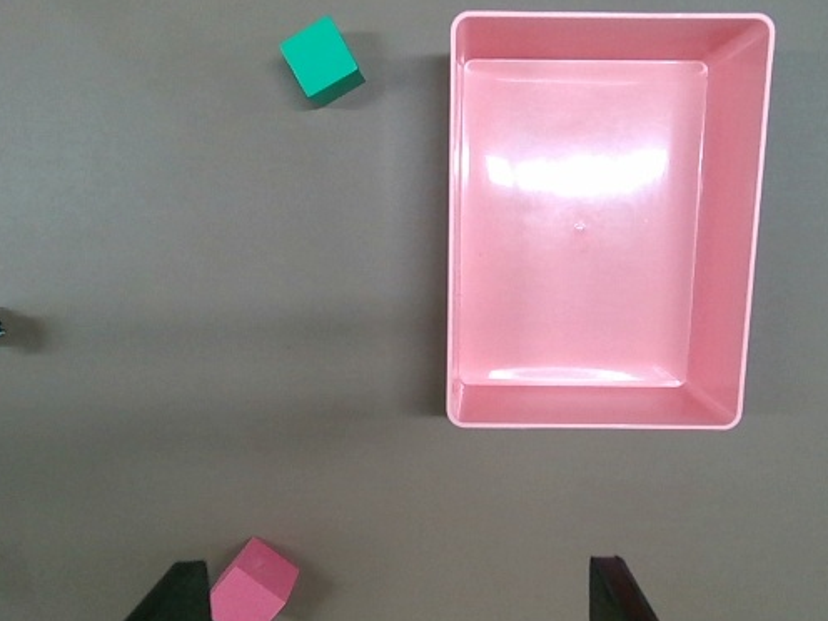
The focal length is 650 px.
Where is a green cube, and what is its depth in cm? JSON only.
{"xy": [323, 62], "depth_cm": 53.1}
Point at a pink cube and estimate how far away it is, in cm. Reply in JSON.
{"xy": [247, 596], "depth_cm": 60.5}
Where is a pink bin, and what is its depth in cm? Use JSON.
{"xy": [608, 131], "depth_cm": 58.3}
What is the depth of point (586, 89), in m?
0.58
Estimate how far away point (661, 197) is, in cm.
59.2
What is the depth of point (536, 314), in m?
0.61
